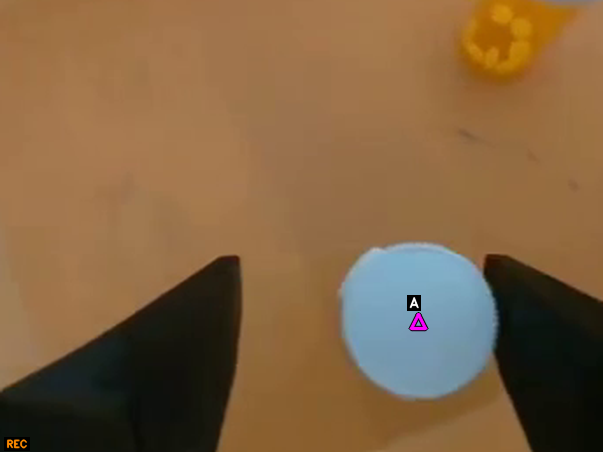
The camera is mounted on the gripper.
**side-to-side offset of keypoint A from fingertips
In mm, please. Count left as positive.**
-8

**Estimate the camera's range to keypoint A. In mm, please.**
93

